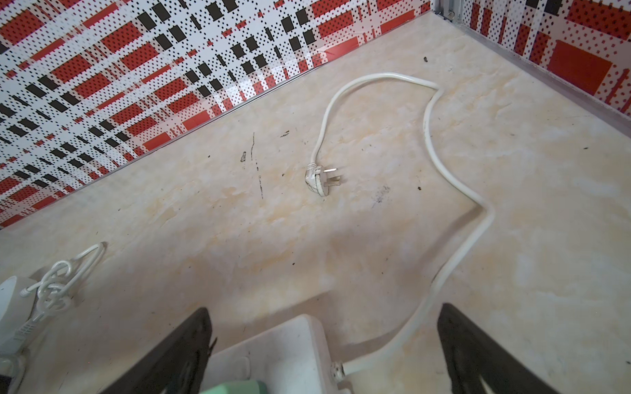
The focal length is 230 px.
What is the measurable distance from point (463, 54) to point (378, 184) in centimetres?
22.9

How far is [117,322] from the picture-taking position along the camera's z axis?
289 mm

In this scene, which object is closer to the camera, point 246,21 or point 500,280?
point 500,280

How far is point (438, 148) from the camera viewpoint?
24.9 cm

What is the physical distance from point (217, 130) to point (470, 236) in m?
0.445

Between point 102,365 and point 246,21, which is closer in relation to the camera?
point 102,365

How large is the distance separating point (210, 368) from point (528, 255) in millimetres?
256

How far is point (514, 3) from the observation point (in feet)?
1.041

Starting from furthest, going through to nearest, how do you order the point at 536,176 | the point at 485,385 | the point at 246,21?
the point at 246,21
the point at 536,176
the point at 485,385

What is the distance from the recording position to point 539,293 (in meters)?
0.159

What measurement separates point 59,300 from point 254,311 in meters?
0.318

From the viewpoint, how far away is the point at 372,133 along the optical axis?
0.973 feet

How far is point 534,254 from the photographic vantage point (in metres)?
0.171

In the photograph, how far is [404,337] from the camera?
17.5 cm

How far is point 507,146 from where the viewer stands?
0.724 ft

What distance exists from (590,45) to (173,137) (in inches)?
28.68

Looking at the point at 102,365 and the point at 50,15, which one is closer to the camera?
the point at 102,365

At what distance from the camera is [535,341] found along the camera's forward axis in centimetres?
14.8

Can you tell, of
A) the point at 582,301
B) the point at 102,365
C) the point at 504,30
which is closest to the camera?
the point at 582,301

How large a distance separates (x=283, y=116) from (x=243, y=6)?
0.669 ft

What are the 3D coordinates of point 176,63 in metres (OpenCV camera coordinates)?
(-0.274, -0.247, 0.455)

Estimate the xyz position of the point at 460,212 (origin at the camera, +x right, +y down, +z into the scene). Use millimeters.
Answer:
(132, 13, 206)

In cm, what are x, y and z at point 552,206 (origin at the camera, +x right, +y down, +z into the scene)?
(19.1, 0.7, 18.2)
